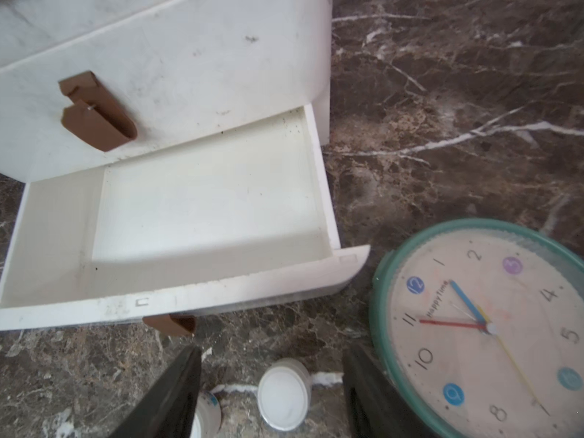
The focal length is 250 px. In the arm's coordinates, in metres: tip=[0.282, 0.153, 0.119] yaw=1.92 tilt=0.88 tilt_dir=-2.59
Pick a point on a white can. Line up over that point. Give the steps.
White can: at (285, 382)
Going straight down, the gripper lands at: (300, 344)
Error right in the image ≈ -0.007 m
Error up in the image ≈ -0.019 m
Image right, in the arm's axes = (cos(yaw), sin(yaw)) = (cos(1.92), sin(1.92)) = (-0.342, 0.940)
Image up, in the arm's axes = (-sin(yaw), cos(yaw)) = (-0.940, -0.342)
Move = error right × image right + error up × image up = -0.007 × (-0.342, 0.940) + (-0.019) × (-0.940, -0.342) = (0.020, 0.000) m
New position = tip + move = (0.282, 0.153) + (0.020, 0.000) = (0.302, 0.153) m
Length of the move = √(0.020² + 0.000²) = 0.02000 m
Lined up before the move (within 0.02 m)? 0.02000 ≥ 0.02, so no
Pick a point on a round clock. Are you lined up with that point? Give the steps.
Round clock: at (495, 317)
Going straight down, the gripper lands at: (300, 344)
Error right in the image ≈ 0.119 m
Error up in the image ≈ 0.017 m
Image right, in the arm's axes = (cos(yaw), sin(yaw)) = (cos(1.92), sin(1.92)) = (-0.342, 0.940)
Image up, in the arm's axes = (-sin(yaw), cos(yaw)) = (-0.940, -0.342)
Move = error right × image right + error up × image up = 0.119 × (-0.342, 0.940) + 0.017 × (-0.940, -0.342) = (-0.057, 0.106) m
New position = tip + move = (0.282, 0.153) + (-0.057, 0.106) = (0.225, 0.259) m
Length of the move = √((-0.057)² + 0.106²) = 0.120 m
Lined up (within 0.02 m)? 0.120 ≥ 0.02, so no
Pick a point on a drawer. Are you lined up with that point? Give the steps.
Drawer: at (198, 227)
Going straight down, the gripper lands at: (300, 344)
Error right in the image ≈ -0.092 m
Error up in the image ≈ 0.093 m
Image right, in the arm's axes = (cos(yaw), sin(yaw)) = (cos(1.92), sin(1.92)) = (-0.342, 0.940)
Image up, in the arm's axes = (-sin(yaw), cos(yaw)) = (-0.940, -0.342)
Move = error right × image right + error up × image up = -0.092 × (-0.342, 0.940) + 0.093 × (-0.940, -0.342) = (-0.056, -0.118) m
New position = tip + move = (0.282, 0.153) + (-0.056, -0.118) = (0.226, 0.035) m
Length of the move = √((-0.056)² + (-0.118)²) = 0.131 m
Lined up (within 0.02 m)? 0.131 ≥ 0.02, so no
